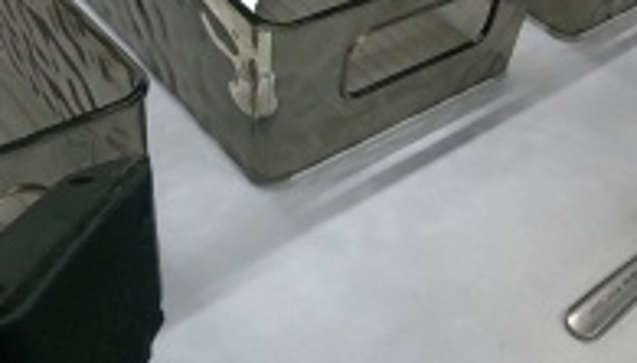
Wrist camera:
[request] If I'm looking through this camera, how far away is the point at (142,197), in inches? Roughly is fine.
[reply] about 4 inches
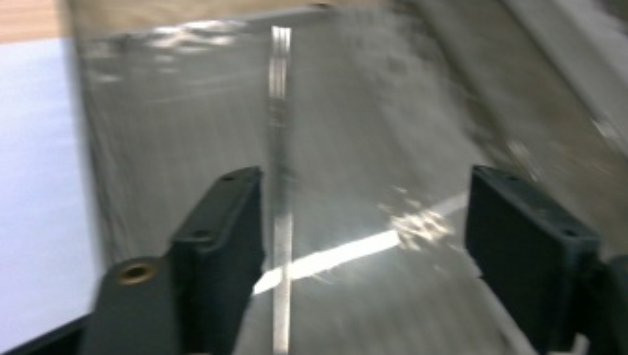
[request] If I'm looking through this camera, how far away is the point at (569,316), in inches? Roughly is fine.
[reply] about 3 inches
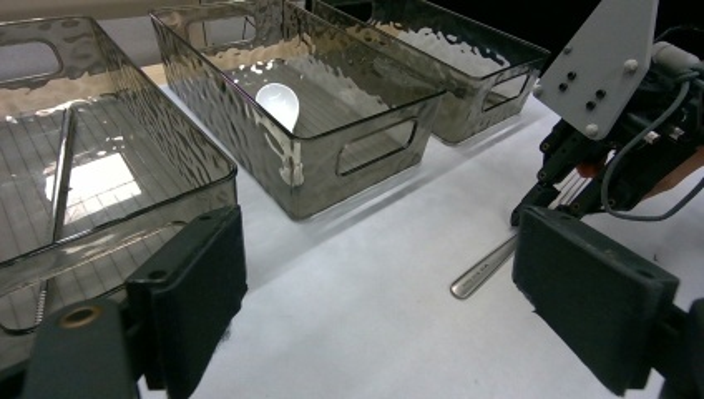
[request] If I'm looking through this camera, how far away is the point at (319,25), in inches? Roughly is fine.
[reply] about 15 inches
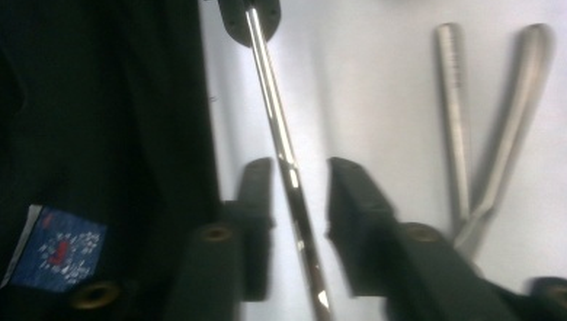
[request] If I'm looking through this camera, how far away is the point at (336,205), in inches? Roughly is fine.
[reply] about 4 inches
